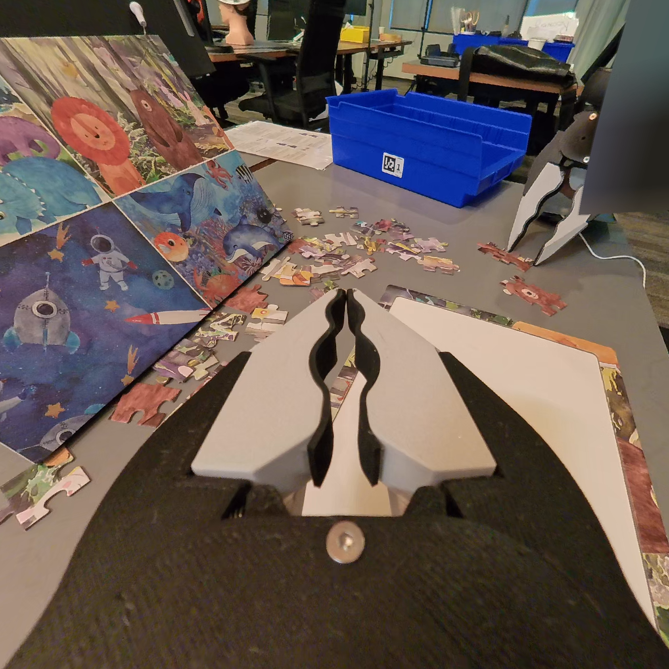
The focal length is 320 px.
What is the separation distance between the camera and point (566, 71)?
3.753 feet

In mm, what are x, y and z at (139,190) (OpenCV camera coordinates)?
(-158, -118, 266)

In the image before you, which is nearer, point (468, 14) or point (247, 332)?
point (247, 332)

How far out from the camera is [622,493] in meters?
0.194

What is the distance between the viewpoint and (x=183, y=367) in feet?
0.831

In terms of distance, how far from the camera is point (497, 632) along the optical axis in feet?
0.137

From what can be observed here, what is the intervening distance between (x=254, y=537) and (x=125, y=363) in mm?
229

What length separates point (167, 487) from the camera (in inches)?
2.53

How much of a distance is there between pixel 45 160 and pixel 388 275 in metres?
0.290

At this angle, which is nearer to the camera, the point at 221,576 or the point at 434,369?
the point at 221,576

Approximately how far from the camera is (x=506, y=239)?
41.7cm

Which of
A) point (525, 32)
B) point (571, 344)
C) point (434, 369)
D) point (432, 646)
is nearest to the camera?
point (432, 646)

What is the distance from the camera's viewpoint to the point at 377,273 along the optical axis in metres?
0.352

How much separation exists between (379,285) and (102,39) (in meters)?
0.312

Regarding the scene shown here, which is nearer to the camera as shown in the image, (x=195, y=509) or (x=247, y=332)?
(x=195, y=509)

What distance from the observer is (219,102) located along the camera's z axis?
2.333m

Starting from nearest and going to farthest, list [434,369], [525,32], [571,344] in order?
1. [434,369]
2. [571,344]
3. [525,32]

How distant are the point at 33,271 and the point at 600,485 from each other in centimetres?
38.3

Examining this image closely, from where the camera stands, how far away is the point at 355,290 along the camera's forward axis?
0.139 metres

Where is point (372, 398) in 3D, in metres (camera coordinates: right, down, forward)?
(0.010, 0.016, 0.081)

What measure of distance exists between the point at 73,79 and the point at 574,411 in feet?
1.481

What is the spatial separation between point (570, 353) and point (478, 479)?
0.280 meters

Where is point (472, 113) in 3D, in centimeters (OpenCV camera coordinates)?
(25.8, -41.2, 56.3)
